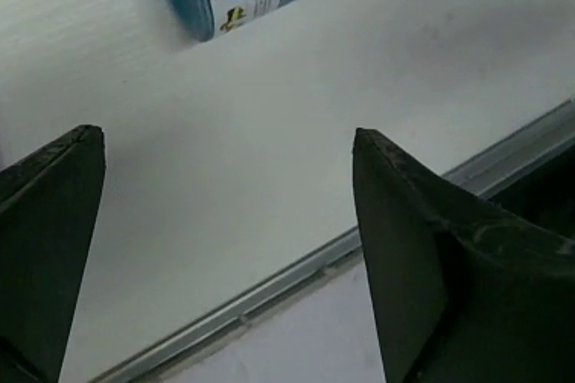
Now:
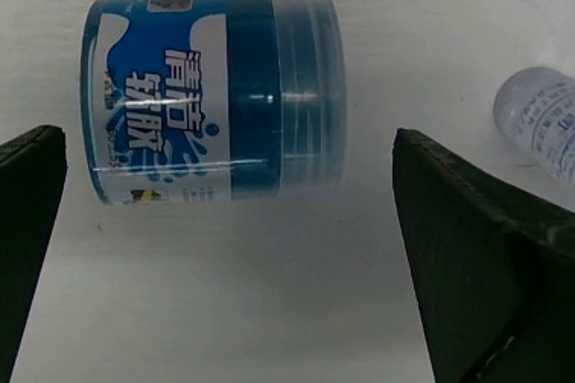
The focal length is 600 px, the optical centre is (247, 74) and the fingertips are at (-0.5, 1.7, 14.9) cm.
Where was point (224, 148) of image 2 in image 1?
out of view
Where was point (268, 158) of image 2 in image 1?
out of view
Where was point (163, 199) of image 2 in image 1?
[242, 16]
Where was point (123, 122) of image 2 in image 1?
out of view
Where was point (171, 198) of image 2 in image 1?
[247, 12]
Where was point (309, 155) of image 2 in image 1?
out of view
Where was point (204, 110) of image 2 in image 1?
out of view
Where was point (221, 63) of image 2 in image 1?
out of view
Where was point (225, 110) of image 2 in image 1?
out of view
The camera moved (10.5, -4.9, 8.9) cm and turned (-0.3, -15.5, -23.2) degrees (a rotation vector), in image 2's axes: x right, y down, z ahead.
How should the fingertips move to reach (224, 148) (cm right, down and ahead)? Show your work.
Match in image 1: out of view, so can't triangulate
Depth by eye ≈ 16.2 cm
Right of the camera = (x - centre x) × depth / focal length = (224 - 247) × 16.2 / 600 = -0.6 cm
Down from the camera = (y - centre y) × depth / focal length = (148 - 74) × 16.2 / 600 = 2.0 cm
From the fingertips = (right, down, depth) - fingertips = (-0.6, 2.0, 16.2) - (-0.5, 1.7, 14.9) = (-0.1, 0.3, 1.3) cm
Between the fingers? maybe
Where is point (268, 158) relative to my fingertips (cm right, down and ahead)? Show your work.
Match in image 1: out of view, so can't triangulate
Depth by eye ≈ 16.5 cm
Right of the camera = (x - centre x) × depth / focal length = (268 - 247) × 16.5 / 600 = 0.6 cm
Down from the camera = (y - centre y) × depth / focal length = (158 - 74) × 16.5 / 600 = 2.3 cm
From the fingertips = (right, down, depth) - fingertips = (0.6, 2.3, 16.5) - (-0.5, 1.7, 14.9) = (1.1, 0.6, 1.6) cm
Between the fingers? maybe
